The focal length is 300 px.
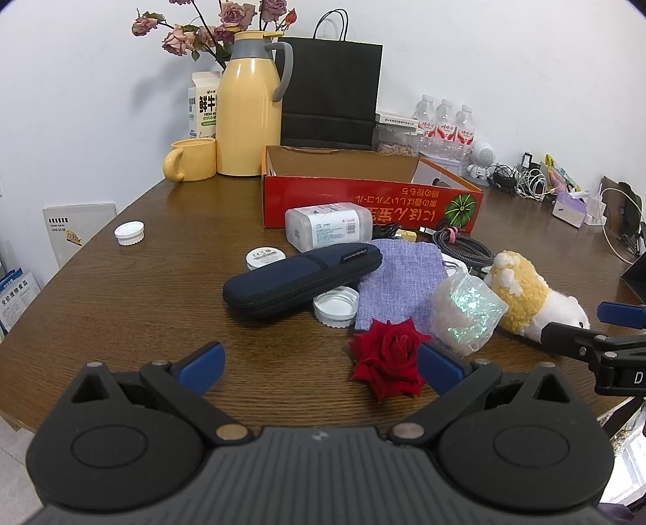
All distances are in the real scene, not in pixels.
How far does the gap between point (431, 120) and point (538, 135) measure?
1.437 feet

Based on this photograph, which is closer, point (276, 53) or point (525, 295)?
point (525, 295)

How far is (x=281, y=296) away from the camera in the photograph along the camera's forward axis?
21.5cm

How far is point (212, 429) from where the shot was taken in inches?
2.36

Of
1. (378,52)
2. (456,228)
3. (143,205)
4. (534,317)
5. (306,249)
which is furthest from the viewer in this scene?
(378,52)

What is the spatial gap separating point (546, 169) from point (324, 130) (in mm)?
773

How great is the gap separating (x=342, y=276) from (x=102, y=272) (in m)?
0.266

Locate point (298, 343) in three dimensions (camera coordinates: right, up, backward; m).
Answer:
(-0.018, -0.057, -0.227)

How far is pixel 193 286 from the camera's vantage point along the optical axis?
273 millimetres

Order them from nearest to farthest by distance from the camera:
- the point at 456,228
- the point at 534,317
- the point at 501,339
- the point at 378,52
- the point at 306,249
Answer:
the point at 534,317 → the point at 501,339 → the point at 306,249 → the point at 456,228 → the point at 378,52

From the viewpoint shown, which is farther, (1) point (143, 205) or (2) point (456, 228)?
(1) point (143, 205)

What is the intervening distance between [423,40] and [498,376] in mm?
903

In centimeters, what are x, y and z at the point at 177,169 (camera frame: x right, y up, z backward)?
(-28.9, 20.0, -53.2)

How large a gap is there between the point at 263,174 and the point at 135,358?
252mm

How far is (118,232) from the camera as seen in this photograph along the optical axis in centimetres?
31.9

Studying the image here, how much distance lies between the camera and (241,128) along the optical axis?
0.532m

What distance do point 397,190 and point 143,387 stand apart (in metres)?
0.369

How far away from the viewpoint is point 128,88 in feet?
2.155

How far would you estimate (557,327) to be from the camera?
195 millimetres

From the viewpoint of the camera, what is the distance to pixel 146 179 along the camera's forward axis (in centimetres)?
81.9

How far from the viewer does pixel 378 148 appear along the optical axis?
0.704 m

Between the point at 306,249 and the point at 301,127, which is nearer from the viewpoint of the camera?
the point at 306,249

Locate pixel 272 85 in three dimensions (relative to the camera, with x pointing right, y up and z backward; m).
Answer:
(-0.096, 0.362, -0.508)
